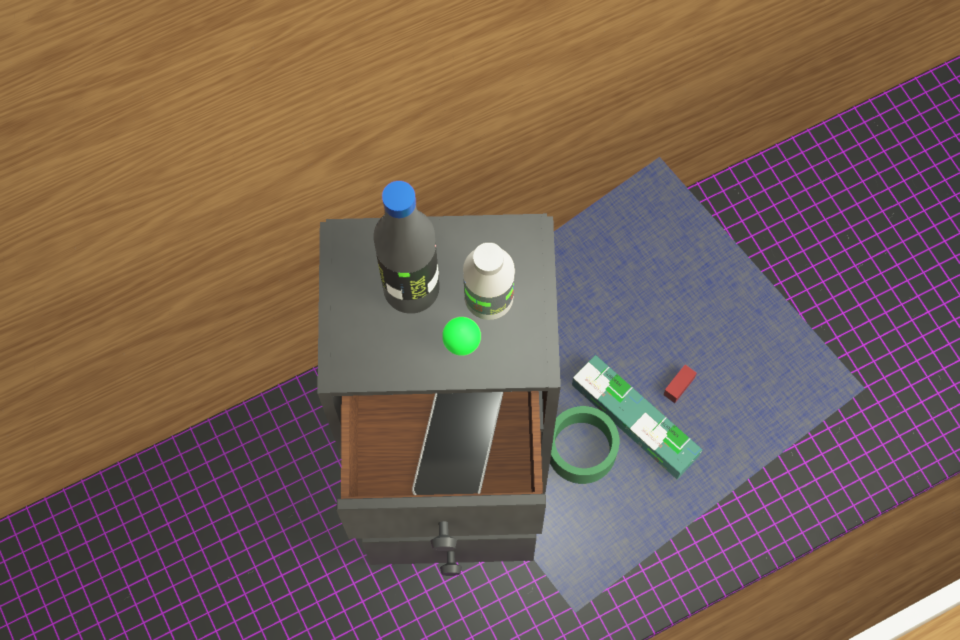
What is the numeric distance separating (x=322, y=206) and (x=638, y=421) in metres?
1.060

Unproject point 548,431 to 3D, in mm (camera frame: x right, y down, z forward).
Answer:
(78, 127, 1716)

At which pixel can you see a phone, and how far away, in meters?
[457,443], 1.691 meters

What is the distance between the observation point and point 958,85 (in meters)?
2.223

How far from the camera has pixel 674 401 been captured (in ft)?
6.734

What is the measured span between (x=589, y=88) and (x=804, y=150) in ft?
2.735

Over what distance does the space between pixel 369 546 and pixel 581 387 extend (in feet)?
1.241

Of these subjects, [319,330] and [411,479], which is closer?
[319,330]

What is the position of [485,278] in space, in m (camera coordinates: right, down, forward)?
(0.005, -0.041, 1.500)

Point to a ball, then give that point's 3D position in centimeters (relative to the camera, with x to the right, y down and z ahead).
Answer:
(461,336), at (-1.9, 1.7, 153.8)

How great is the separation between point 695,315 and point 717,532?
12.08 inches

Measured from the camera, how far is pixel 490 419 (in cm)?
170.0

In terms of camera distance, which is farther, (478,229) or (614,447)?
(614,447)

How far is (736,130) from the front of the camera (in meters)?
2.920

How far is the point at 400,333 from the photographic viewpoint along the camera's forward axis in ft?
5.185

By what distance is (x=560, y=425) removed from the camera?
6.594 feet

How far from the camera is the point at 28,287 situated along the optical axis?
2820mm

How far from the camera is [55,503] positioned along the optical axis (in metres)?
2.018

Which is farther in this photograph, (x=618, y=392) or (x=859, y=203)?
(x=859, y=203)
